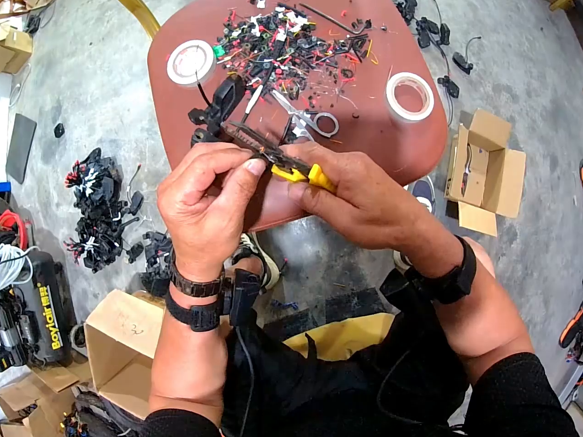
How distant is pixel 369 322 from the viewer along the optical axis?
54.8cm

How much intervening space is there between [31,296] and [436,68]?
1636 millimetres

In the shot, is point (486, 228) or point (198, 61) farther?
point (486, 228)

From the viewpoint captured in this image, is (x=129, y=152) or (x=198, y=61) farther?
(x=129, y=152)

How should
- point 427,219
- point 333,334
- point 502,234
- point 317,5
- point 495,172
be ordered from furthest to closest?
point 502,234, point 495,172, point 333,334, point 317,5, point 427,219

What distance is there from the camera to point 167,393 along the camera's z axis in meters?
0.272

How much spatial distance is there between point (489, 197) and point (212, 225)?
821mm

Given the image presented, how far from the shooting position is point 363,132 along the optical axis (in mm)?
321

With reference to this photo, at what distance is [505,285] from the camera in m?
0.756

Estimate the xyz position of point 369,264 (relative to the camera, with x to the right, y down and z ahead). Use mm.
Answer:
(229, 134, 794)

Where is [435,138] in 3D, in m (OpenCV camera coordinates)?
(0.188, -0.100, 0.316)

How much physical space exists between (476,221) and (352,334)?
0.430 m

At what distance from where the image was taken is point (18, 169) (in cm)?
89.4

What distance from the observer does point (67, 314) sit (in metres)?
0.915

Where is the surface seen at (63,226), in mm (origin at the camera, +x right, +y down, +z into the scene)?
(-963, 39, 908)

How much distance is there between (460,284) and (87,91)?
125.6 cm

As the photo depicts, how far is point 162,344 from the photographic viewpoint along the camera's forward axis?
0.281m

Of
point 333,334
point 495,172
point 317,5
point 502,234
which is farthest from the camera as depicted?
point 502,234

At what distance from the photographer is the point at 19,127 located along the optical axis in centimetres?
86.6

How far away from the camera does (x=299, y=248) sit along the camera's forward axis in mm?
816

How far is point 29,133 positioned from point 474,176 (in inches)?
72.37

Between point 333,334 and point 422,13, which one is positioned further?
point 422,13

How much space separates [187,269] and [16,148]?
1506 millimetres
